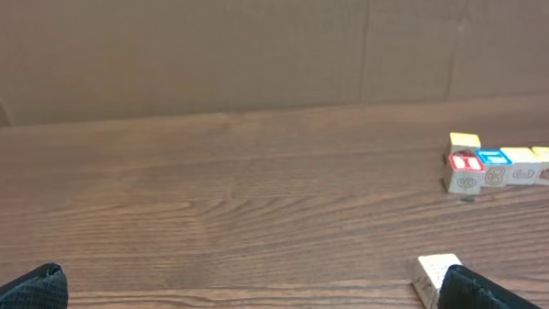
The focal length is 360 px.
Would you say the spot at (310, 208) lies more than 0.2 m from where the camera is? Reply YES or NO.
YES
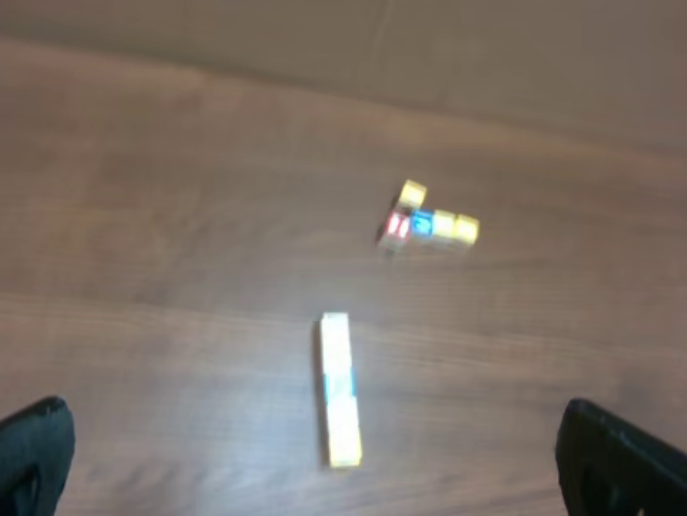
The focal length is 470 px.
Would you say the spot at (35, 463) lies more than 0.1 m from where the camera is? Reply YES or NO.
NO
